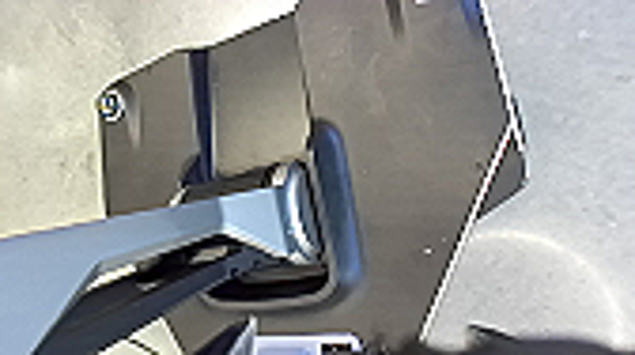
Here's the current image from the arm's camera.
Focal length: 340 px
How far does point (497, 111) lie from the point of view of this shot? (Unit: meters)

0.368 m

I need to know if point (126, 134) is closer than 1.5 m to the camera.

Yep

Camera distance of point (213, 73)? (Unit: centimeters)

58.7 cm

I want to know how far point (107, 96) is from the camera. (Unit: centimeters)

60.0 cm

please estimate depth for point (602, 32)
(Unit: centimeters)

56.9 cm

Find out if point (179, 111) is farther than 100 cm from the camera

Nope

